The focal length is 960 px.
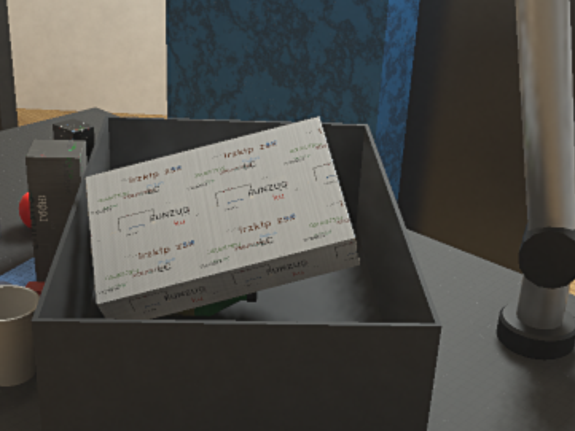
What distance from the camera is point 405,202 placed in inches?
99.96

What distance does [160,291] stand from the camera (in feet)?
3.496

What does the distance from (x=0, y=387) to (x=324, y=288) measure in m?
0.465

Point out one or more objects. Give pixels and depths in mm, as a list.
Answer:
- box [217, 223]: 1104 mm
- cup [3, 337]: 1073 mm

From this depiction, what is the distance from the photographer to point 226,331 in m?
0.938

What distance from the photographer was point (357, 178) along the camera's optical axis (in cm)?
152.3

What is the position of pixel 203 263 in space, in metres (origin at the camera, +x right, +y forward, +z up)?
(-0.094, 1.072, -0.053)

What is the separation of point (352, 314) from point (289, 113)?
1330 mm

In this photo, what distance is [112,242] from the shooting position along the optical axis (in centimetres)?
111.3

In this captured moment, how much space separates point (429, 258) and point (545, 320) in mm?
284

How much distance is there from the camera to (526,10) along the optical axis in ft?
3.536

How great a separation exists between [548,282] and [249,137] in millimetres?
408

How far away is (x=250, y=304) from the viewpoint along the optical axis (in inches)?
51.28

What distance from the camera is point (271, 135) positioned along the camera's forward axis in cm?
117.4

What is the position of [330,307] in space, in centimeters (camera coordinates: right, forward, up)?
(5.9, 130.4, -12.6)
